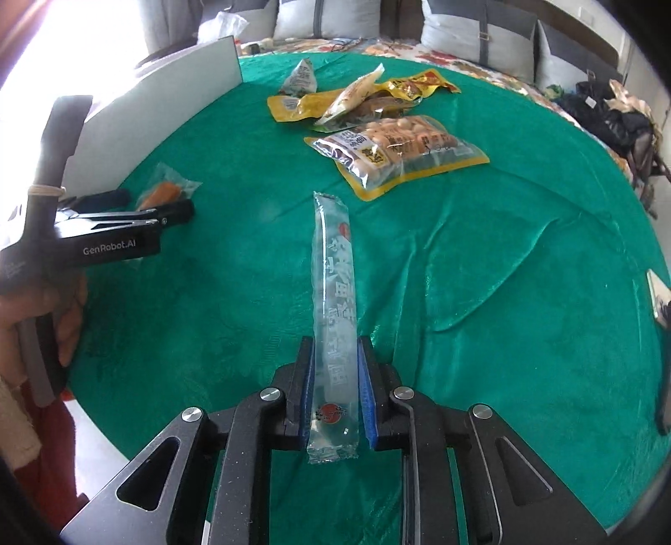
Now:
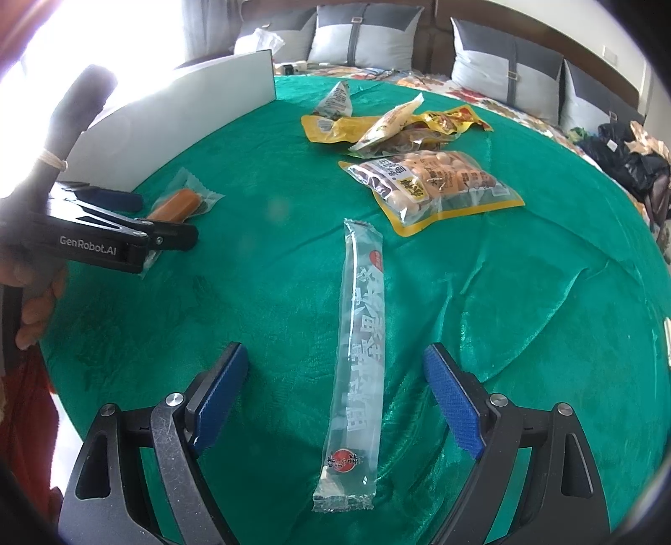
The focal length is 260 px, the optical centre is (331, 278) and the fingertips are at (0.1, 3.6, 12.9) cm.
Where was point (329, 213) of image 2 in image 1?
[299, 185]
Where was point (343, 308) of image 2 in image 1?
[317, 276]
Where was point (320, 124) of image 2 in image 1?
[285, 103]
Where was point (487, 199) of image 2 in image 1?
[449, 159]
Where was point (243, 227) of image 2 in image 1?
[222, 208]
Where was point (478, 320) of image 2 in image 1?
[442, 271]
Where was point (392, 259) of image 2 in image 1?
[358, 222]
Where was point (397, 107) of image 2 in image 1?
[358, 80]
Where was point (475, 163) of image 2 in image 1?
[439, 125]
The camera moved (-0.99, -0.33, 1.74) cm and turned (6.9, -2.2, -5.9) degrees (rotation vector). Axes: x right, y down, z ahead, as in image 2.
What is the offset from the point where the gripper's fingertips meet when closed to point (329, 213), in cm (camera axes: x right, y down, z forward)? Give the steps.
In image 1: (299, 185)
Lens distortion: too large to triangulate
Estimated depth ≈ 18.0 cm
Right of the camera = (x − centre x) × depth ÷ focal length = (329 − 331) × 18.0 ÷ 260 = -0.1 cm
Down from the camera = (y − centre y) × depth ÷ focal length = (213 − 278) × 18.0 ÷ 260 = -4.5 cm
Offset = (right, down, depth) − fingertips = (-0.1, -4.5, 18.0) − (0.1, 3.6, 12.9) = (-0.2, -8.1, 5.1) cm
Between the fingers? no
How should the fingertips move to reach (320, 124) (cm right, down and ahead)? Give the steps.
In image 1: (285, 103)
Lens distortion: too large to triangulate
Estimated depth ≈ 24.2 cm
Right of the camera ≈ -1.2 cm
Down from the camera ≈ -16.4 cm
Offset = (right, down, depth) − fingertips = (-1.2, -16.4, 24.2) − (0.1, 3.6, 12.9) = (-1.3, -20.0, 11.3) cm
Between the fingers? no
